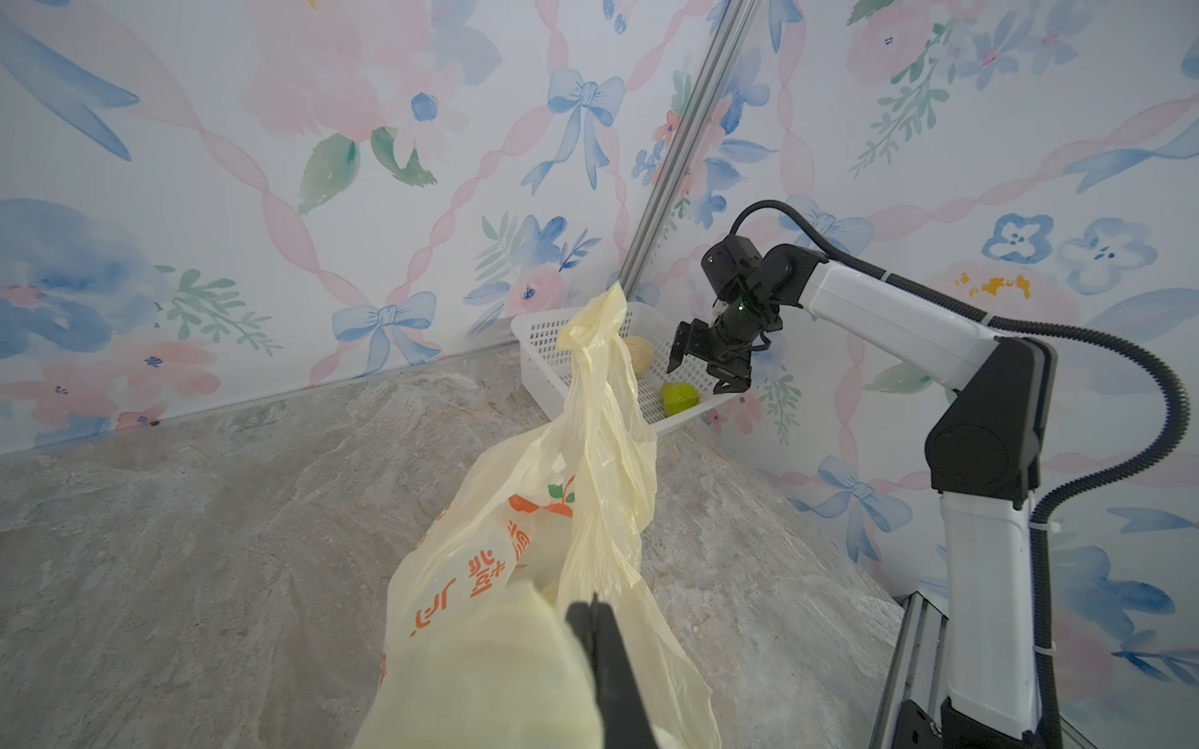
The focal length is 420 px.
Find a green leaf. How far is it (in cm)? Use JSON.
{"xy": [331, 170], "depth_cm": 44.7}
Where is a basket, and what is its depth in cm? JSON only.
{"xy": [543, 362], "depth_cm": 61.1}
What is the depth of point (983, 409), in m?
0.355
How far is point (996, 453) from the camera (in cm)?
34.8
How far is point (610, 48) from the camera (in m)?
0.579
